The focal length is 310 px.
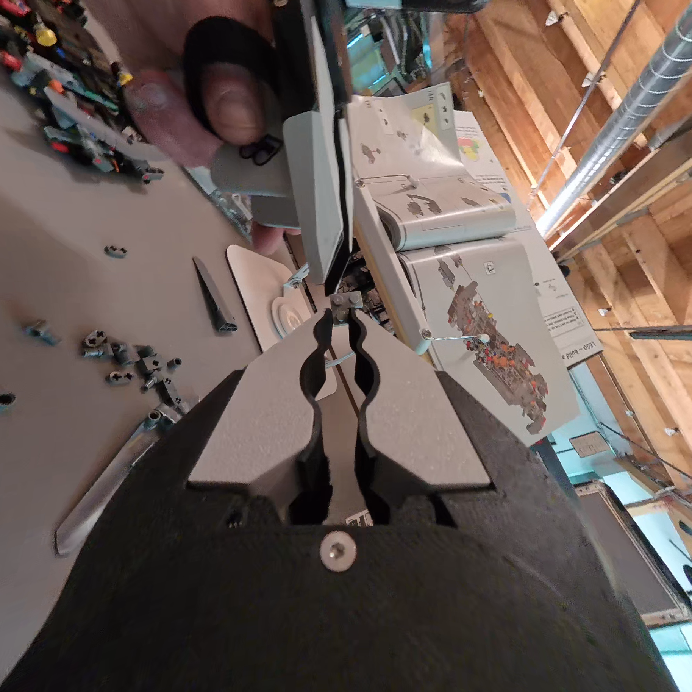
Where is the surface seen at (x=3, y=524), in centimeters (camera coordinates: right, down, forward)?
(-15.1, 7.8, 13.3)

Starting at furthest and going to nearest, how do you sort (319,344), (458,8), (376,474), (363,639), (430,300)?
(430,300), (458,8), (319,344), (376,474), (363,639)

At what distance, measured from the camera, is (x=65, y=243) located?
205 mm

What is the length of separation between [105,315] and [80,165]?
135 millimetres

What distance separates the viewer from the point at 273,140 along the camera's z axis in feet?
0.429

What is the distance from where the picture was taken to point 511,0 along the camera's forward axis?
3959 mm

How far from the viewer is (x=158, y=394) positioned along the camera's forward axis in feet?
0.724

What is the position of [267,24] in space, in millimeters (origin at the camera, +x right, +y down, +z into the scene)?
(-34, -139, 128)

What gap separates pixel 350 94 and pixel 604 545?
0.944 meters

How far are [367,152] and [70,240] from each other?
1.089 feet

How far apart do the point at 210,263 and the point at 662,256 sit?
507.9 cm

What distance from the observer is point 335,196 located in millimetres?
128

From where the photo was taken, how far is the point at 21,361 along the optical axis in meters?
0.160

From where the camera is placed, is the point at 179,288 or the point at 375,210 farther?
the point at 375,210

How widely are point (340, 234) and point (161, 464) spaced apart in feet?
0.356

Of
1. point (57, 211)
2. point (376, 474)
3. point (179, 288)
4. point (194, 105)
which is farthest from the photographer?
point (179, 288)

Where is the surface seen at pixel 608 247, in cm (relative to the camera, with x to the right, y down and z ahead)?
(397.6, -150.4, 466.1)

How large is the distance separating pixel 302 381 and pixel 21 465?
16.0cm

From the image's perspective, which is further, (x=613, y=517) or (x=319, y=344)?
(x=613, y=517)

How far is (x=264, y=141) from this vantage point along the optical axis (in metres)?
0.132

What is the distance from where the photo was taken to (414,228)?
331 mm

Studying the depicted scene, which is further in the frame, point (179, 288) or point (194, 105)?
point (179, 288)

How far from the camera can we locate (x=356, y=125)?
0.390m
